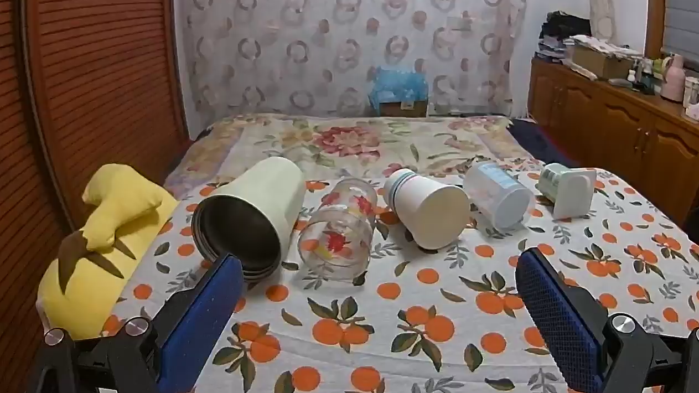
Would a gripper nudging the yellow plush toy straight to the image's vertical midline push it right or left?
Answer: right
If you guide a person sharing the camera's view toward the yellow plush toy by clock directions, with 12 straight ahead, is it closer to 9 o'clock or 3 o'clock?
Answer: 9 o'clock
